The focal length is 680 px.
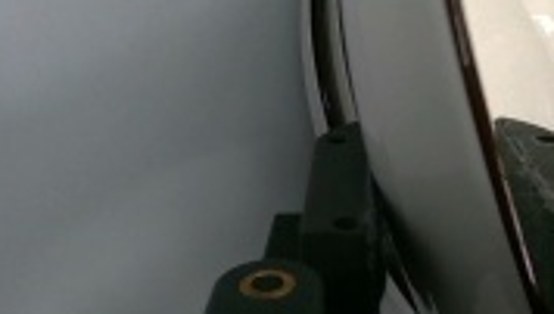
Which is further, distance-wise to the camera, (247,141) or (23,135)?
(247,141)

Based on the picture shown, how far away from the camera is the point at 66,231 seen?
0.13 metres

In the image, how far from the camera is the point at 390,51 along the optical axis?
0.07 meters

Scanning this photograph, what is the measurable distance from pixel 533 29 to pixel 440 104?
142mm

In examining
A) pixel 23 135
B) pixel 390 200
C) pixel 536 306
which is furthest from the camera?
pixel 23 135

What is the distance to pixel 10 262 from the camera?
12.7 cm

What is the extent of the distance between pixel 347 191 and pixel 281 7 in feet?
0.29

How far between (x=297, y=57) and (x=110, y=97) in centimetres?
4.7

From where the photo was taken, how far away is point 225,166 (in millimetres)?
152

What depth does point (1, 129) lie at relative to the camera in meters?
0.13

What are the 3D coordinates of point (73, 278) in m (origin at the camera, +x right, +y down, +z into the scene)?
(-0.037, 0.022, 0.132)

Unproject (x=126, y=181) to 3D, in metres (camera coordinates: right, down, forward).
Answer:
(-0.029, 0.005, 0.140)

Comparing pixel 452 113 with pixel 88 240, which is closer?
pixel 452 113

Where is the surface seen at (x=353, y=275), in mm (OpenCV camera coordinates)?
(9, 14, 78)

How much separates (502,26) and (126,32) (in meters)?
0.10

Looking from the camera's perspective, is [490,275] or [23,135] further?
[23,135]

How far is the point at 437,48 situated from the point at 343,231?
0.96 inches

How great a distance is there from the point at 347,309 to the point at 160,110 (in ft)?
0.26

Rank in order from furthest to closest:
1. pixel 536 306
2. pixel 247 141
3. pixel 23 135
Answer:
1. pixel 247 141
2. pixel 23 135
3. pixel 536 306

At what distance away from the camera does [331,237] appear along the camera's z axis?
0.08 meters

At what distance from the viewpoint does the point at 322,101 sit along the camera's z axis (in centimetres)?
11.4

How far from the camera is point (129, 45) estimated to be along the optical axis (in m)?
0.14

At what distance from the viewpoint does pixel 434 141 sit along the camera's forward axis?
0.07 m
